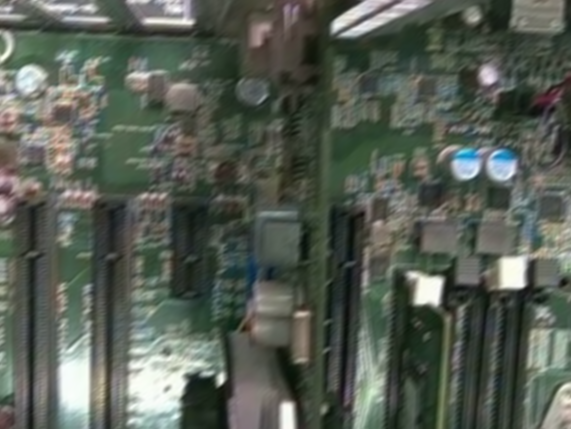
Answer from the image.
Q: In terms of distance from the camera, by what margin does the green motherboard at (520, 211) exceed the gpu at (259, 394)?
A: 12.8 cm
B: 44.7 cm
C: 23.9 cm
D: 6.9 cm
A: D
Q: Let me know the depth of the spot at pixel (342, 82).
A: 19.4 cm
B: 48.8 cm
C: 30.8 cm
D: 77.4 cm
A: A
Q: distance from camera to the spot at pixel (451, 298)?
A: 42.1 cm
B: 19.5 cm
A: B
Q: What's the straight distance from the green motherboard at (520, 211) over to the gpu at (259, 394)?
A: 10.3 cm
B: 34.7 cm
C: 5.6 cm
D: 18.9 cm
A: A
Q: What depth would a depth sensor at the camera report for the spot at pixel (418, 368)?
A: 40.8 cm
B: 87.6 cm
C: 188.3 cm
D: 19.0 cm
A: D
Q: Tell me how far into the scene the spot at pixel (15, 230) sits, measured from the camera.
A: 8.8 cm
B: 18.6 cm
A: B
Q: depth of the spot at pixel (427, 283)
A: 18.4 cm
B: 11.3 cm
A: A
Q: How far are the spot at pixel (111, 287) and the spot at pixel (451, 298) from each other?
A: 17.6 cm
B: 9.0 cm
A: B
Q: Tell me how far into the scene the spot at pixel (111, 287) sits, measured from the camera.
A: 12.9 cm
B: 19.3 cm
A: B
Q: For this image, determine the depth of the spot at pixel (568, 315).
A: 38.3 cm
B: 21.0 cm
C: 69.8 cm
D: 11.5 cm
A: B
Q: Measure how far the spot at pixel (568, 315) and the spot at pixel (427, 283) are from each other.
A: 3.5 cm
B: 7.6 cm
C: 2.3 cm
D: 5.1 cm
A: D
